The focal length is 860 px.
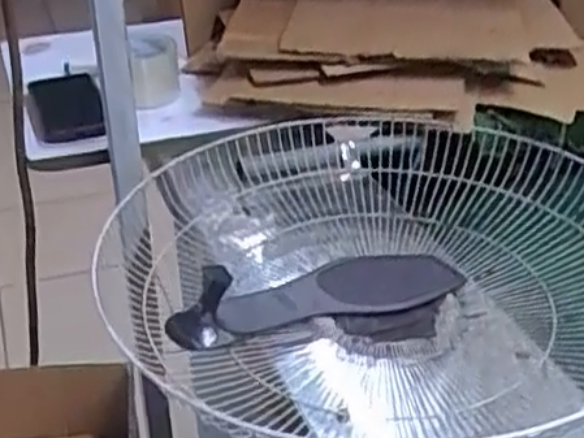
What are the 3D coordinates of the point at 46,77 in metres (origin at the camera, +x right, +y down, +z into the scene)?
(-0.318, -0.183, 1.119)

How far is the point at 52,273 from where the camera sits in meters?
2.103

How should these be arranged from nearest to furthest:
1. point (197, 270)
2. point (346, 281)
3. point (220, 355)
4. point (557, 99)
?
point (220, 355) → point (346, 281) → point (197, 270) → point (557, 99)

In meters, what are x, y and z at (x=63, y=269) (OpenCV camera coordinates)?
(-0.549, 0.122, 2.076)

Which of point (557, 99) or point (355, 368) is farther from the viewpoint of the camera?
point (557, 99)

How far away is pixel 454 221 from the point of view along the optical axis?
79.3 centimetres

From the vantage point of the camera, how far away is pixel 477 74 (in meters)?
0.964

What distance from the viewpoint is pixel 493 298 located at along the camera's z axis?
27.52 inches

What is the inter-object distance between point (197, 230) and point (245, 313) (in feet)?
0.385

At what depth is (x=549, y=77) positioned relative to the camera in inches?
38.46

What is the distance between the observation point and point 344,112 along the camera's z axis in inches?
35.00

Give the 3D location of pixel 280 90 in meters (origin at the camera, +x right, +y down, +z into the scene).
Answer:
(-0.013, -0.148, 0.992)

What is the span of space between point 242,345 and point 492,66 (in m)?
0.497

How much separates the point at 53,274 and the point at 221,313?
5.024 feet

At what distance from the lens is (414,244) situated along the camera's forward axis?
31.07 inches

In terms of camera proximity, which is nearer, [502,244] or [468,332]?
[468,332]

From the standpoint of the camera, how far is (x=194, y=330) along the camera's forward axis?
0.626 metres

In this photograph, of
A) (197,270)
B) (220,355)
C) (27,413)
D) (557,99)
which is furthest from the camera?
(557,99)

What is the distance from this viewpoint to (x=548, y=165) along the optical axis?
784 millimetres

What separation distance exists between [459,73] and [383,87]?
0.087m

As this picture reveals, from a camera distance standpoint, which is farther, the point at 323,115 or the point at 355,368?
the point at 323,115

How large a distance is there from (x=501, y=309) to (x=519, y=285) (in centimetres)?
3.6

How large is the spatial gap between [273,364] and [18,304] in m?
1.599
